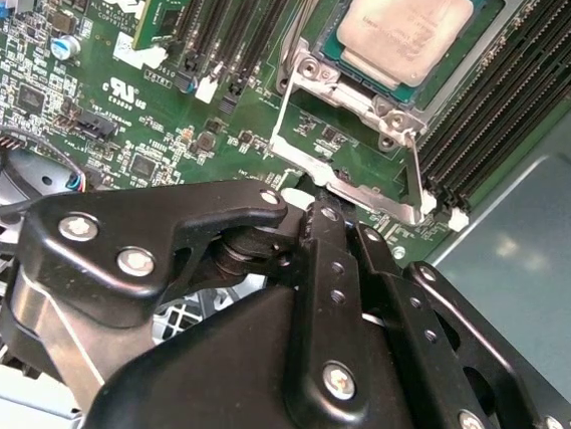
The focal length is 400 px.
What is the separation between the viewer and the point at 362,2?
0.151 m

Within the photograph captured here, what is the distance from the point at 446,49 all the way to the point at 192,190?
123 mm

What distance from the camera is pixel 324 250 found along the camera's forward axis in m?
0.097

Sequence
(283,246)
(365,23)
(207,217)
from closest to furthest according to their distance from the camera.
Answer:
(207,217)
(283,246)
(365,23)

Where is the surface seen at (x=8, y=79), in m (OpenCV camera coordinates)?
(-0.128, -0.062, 0.186)

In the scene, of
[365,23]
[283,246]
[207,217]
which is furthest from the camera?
[365,23]

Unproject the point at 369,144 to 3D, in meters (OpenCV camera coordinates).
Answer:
(0.041, -0.034, 0.193)

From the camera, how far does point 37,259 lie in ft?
0.215

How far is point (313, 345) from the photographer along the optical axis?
0.219 ft

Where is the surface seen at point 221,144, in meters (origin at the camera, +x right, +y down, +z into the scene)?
(-0.032, -0.035, 0.198)

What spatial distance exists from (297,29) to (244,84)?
3.3cm

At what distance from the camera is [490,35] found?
0.160m

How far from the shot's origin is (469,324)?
10.3cm

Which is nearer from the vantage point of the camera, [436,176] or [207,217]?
[207,217]

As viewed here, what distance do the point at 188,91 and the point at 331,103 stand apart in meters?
0.064

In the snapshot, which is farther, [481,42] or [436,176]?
[436,176]

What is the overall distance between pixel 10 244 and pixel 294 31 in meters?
0.196

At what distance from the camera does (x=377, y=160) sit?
197mm

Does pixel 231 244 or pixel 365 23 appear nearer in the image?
pixel 231 244

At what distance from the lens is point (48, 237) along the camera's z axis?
6.6cm

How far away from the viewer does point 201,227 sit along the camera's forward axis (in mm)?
91

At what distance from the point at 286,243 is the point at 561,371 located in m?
0.109
